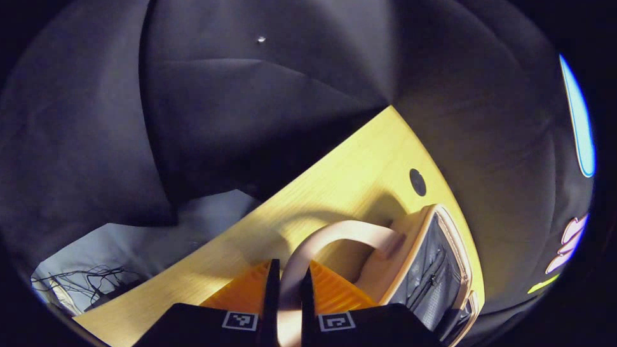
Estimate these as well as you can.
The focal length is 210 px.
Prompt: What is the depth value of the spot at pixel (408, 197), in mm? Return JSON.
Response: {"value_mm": 275}

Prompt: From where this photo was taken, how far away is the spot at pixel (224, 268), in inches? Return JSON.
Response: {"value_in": 5.0}

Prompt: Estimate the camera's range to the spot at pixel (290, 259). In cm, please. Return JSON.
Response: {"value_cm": 12.8}

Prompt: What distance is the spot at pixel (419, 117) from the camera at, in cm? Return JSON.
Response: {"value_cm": 35.5}

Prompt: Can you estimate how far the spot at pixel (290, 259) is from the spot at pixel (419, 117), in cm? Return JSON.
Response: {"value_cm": 38.3}

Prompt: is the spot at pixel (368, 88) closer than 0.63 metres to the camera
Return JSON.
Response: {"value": true}

